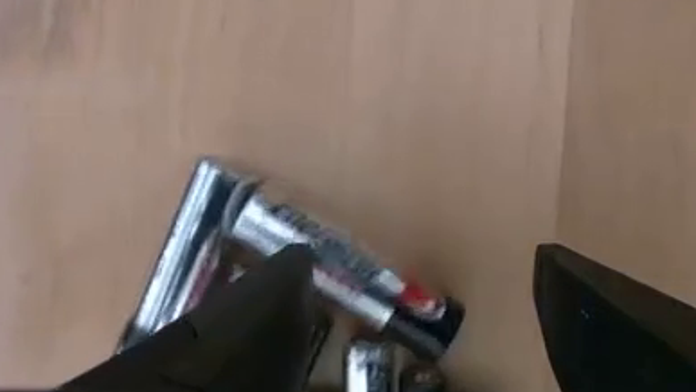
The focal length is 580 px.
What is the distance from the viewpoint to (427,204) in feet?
0.422

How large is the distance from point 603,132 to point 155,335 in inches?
3.85

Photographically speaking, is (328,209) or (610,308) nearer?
(610,308)

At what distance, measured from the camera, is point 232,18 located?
132mm

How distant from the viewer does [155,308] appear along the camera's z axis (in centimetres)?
12.7

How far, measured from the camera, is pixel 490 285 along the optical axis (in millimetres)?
128

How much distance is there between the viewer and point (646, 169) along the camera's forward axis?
0.121 meters

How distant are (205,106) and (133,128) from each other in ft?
0.059

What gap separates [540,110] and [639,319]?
62 millimetres

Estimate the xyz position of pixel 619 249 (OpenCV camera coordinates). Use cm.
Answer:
(5.9, 1.1, 12.3)

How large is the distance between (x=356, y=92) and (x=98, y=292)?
77mm

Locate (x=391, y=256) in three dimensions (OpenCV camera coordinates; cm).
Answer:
(1.0, 1.3, 13.1)

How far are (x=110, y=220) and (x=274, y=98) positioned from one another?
0.159ft

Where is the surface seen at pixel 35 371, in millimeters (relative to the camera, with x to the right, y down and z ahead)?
(-75, 42, 146)

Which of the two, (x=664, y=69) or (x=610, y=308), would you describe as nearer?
(x=610, y=308)

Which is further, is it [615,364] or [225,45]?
[225,45]

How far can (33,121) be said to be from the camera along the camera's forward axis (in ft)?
0.462

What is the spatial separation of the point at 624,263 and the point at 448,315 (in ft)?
0.134

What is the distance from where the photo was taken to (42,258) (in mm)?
143

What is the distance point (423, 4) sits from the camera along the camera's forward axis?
0.125m

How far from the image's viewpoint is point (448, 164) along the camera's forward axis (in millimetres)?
127
